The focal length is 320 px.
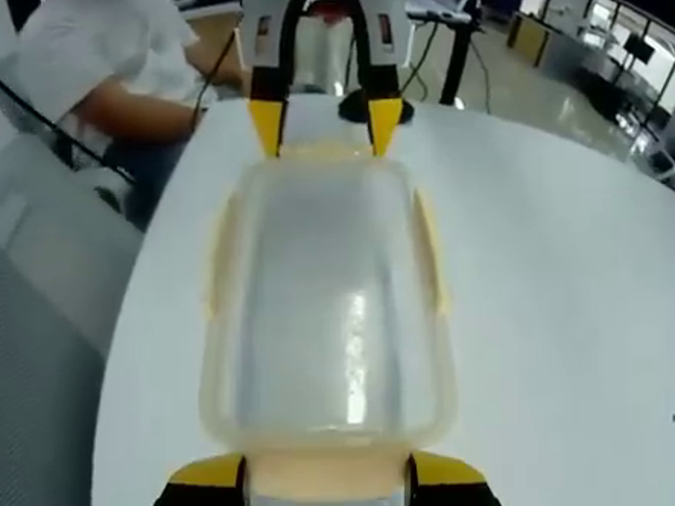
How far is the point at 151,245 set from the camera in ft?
0.885

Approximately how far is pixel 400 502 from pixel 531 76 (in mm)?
4199

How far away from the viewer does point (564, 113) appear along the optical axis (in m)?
2.376

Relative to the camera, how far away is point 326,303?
183 millimetres

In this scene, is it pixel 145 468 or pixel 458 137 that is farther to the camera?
pixel 458 137

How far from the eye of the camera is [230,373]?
0.190 metres

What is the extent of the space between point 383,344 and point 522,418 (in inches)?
5.45

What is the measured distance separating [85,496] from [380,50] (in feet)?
1.315

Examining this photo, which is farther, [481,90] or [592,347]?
[481,90]

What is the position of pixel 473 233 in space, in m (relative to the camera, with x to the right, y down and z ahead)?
(0.133, -0.023, 0.296)

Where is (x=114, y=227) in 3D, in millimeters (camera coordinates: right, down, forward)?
(-211, -33, 255)

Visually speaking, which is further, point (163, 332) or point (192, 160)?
point (192, 160)

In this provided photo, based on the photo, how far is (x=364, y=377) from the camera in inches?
6.25

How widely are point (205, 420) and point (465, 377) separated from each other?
0.616 feet

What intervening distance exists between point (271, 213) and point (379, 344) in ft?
0.371

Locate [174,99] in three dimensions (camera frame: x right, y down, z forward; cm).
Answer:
(-34.2, -34.7, 57.6)

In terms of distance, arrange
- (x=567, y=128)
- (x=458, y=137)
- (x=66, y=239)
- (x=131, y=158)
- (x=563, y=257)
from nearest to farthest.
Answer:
(x=66, y=239) < (x=563, y=257) < (x=458, y=137) < (x=131, y=158) < (x=567, y=128)

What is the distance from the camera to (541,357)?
22.2 centimetres

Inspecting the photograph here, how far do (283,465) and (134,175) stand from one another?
22.72 inches

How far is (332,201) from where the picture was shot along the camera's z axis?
0.222m

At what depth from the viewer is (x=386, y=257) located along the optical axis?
0.649ft

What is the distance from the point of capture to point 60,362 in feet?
0.584

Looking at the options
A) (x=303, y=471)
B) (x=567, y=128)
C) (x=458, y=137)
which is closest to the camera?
(x=303, y=471)
